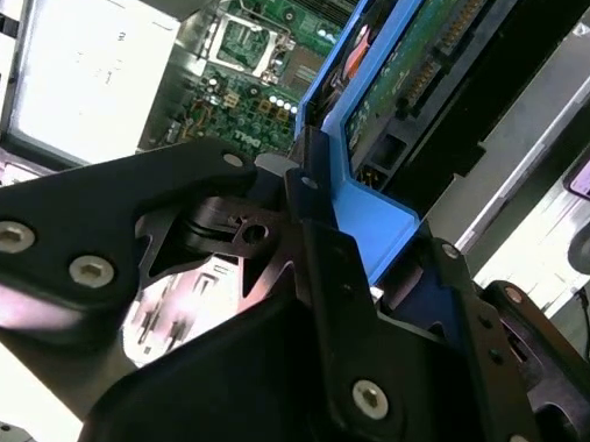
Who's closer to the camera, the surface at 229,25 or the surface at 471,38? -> The surface at 471,38.
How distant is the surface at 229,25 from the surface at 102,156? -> 16.7 cm.
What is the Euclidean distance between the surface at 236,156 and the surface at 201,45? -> 31.2 cm.
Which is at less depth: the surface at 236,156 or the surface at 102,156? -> The surface at 236,156.
